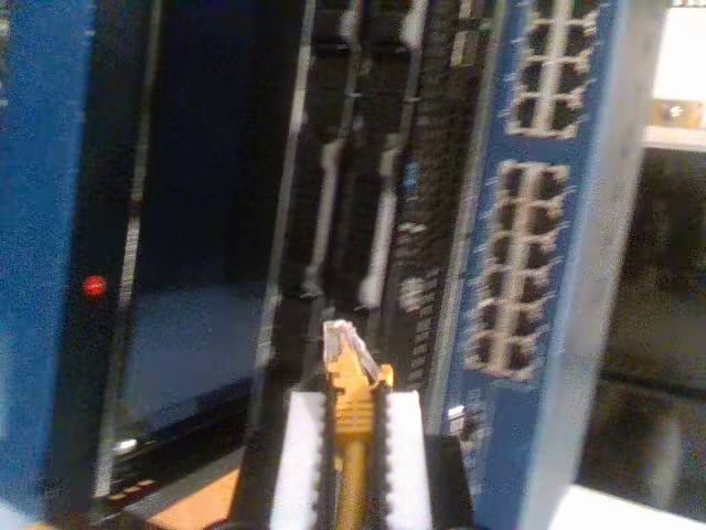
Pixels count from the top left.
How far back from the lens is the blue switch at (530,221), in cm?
27.4 cm
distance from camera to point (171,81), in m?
0.372 m
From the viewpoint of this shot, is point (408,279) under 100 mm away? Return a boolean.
False
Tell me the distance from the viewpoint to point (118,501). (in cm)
40.0 cm
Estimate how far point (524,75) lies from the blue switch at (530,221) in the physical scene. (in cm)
5.8 cm
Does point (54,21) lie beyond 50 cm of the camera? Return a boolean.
False
